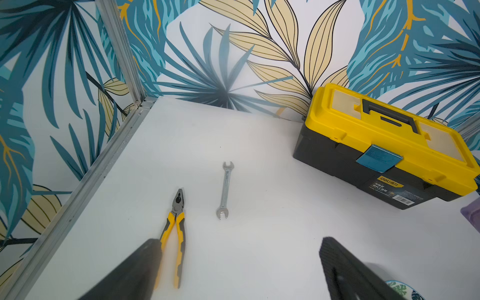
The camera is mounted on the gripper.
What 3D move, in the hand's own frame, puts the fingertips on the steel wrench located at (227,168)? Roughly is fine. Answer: left 1 in, down 6 in, forward 13 in
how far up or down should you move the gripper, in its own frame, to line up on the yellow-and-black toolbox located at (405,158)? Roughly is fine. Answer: down 4 in
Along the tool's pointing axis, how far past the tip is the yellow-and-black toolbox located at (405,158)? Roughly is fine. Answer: 10 in
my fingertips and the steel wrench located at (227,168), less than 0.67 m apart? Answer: yes
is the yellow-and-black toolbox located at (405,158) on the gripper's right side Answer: yes
